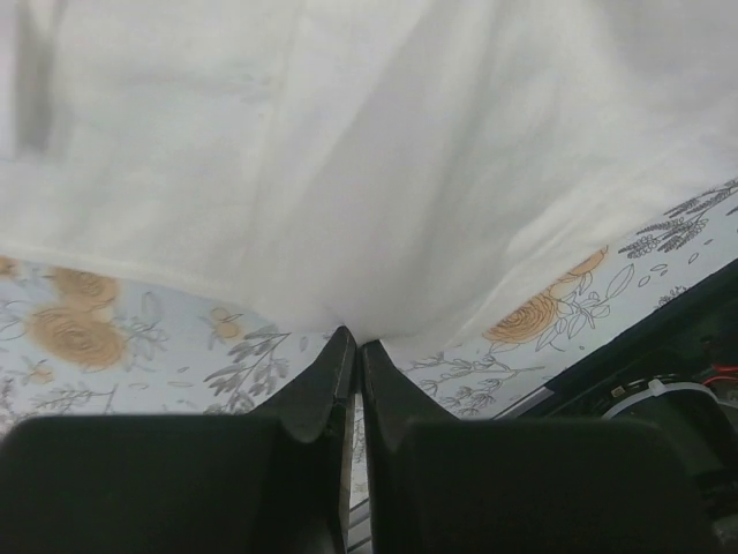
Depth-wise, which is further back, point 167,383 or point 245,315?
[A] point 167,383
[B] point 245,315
[A]

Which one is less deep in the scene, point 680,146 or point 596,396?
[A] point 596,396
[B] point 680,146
[B]

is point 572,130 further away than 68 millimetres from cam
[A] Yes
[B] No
[A]

